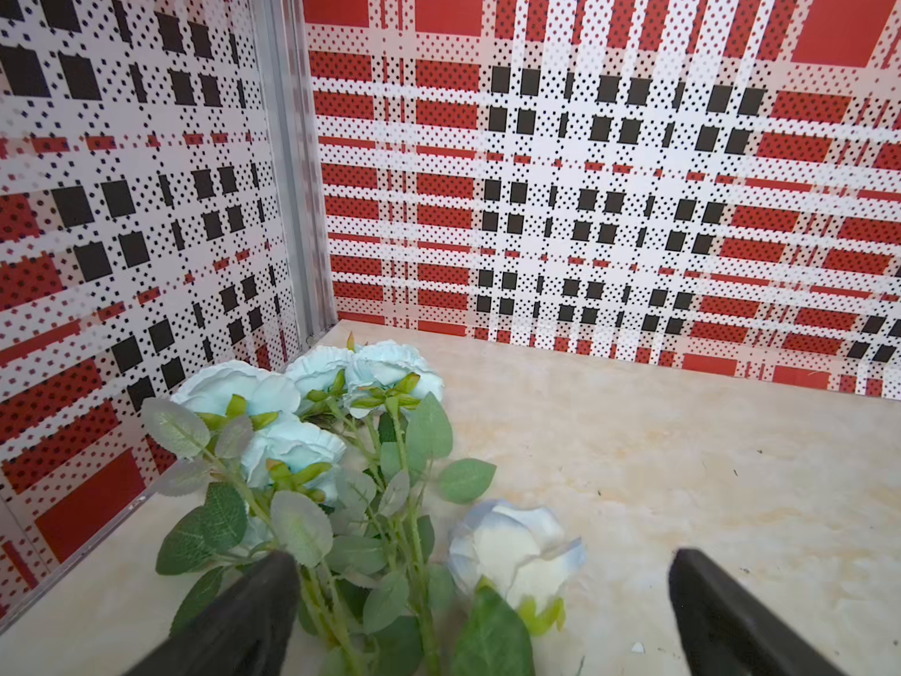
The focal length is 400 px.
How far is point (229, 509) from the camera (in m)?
0.234
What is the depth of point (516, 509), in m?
0.233
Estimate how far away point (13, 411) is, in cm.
23.9
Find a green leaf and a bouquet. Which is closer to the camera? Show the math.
Green leaf: at (493, 662), depth ≈ 17.2 cm
Bouquet: at (259, 433), depth ≈ 26.1 cm
Compare the depths: 17.2 < 26.1
Closer to the camera: green leaf
